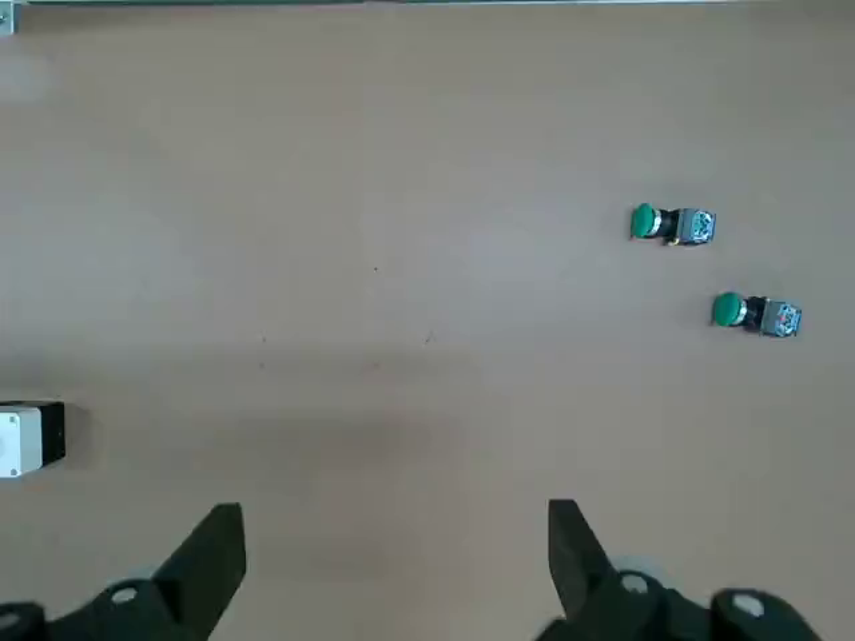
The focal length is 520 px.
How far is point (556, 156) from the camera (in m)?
0.571
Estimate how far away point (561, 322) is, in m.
0.580
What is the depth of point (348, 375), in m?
0.598
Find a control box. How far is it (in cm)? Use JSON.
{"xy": [28, 438], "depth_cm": 57.0}
